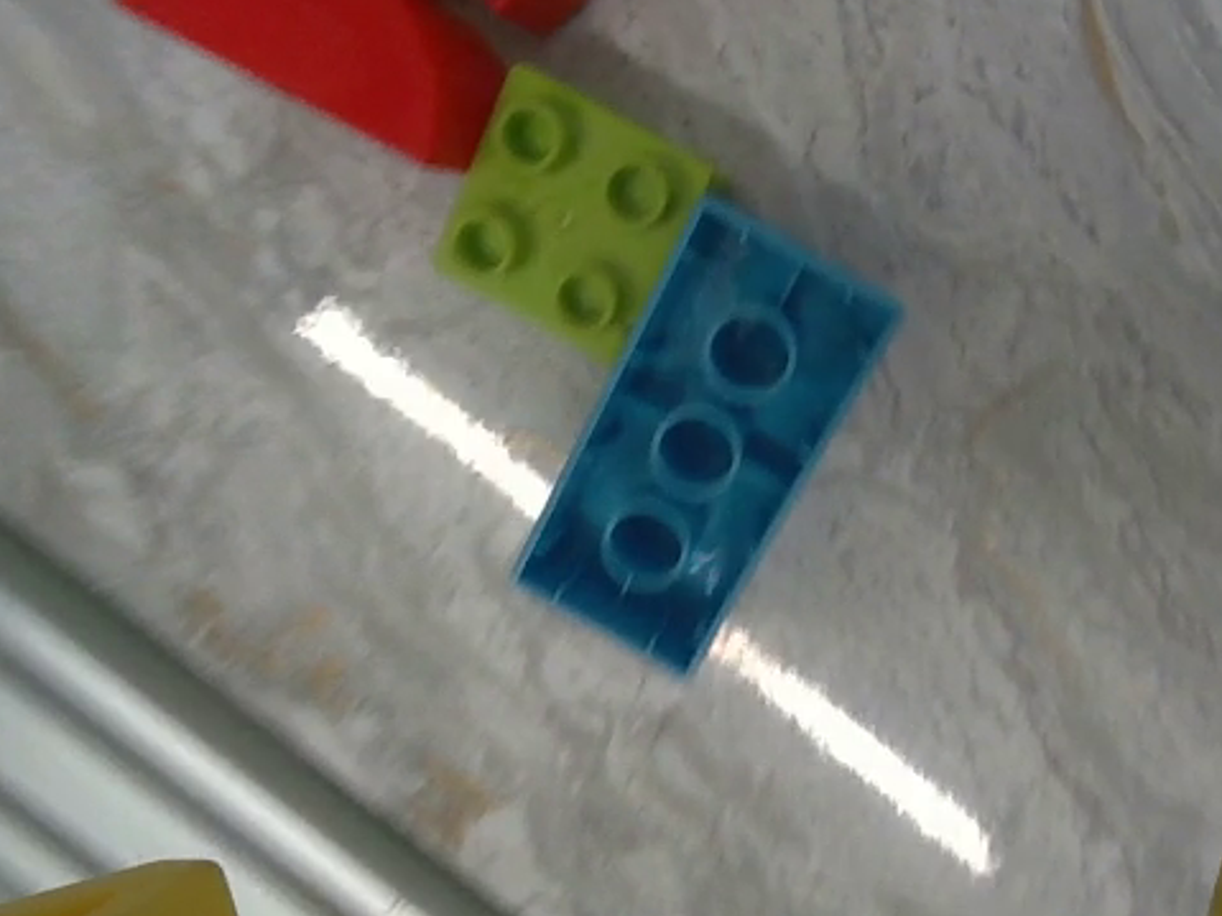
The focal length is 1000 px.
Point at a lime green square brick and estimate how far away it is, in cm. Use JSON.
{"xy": [570, 215], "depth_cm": 13.9}
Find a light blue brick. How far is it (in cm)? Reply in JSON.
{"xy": [705, 470], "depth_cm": 14.4}
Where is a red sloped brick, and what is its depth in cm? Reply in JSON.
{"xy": [302, 11], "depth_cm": 12.6}
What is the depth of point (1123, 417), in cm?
15.5
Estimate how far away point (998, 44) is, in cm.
14.3
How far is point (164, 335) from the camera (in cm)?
17.5
